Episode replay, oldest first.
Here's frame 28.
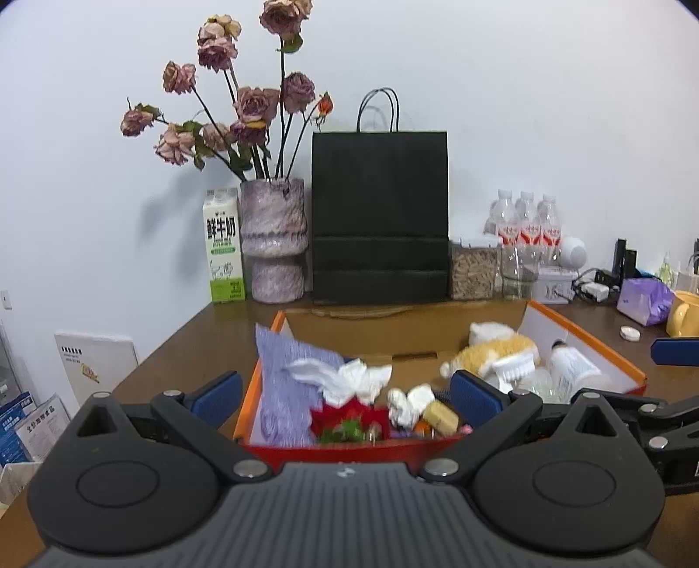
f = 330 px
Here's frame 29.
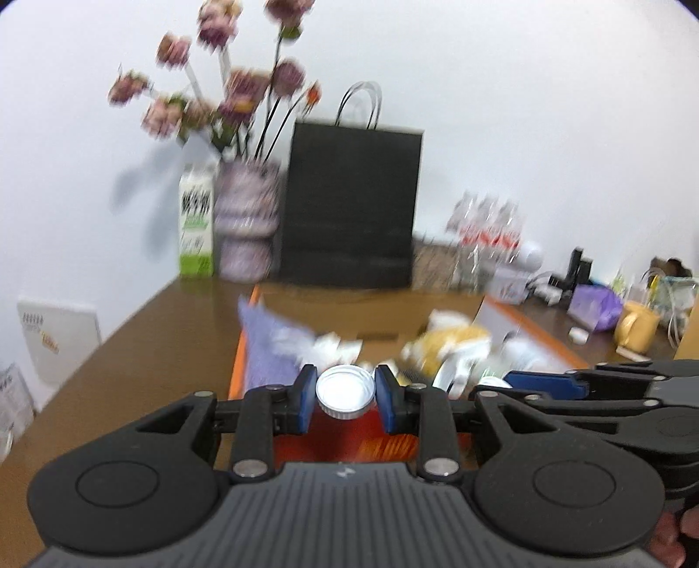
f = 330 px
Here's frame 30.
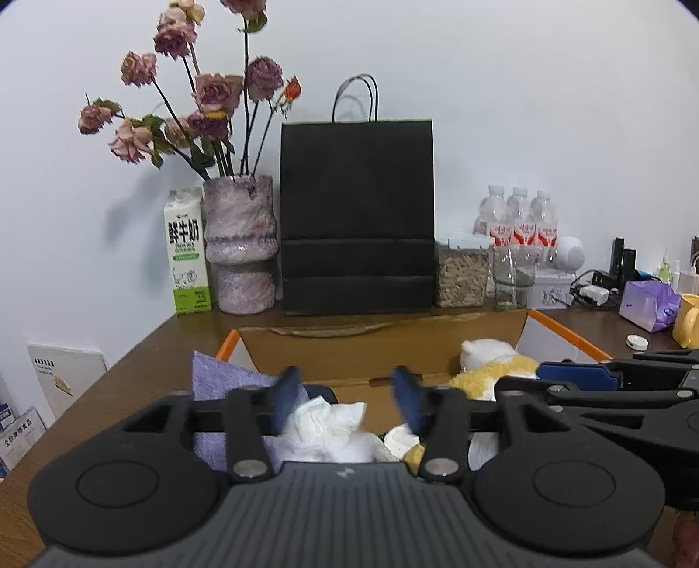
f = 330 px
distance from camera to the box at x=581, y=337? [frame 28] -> 28.8cm
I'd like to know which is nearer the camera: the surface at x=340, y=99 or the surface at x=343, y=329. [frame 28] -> the surface at x=343, y=329
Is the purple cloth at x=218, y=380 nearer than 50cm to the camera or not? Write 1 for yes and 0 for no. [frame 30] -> 1
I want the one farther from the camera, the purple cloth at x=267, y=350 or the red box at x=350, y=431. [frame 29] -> the purple cloth
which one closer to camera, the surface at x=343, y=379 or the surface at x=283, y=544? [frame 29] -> the surface at x=283, y=544
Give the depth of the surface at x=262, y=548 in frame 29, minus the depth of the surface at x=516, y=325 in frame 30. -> -30.7cm
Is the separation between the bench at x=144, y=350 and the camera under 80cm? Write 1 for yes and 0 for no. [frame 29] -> 1
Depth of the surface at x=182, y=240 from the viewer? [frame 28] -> 72.5cm
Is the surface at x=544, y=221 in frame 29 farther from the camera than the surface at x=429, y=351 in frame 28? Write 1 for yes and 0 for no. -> 1
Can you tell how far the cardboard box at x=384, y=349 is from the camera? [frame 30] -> 33.6cm
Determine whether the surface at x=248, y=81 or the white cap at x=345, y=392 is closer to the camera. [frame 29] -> the white cap at x=345, y=392
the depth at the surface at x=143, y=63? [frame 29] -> 54.6cm
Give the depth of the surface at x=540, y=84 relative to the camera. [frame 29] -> 63.7cm
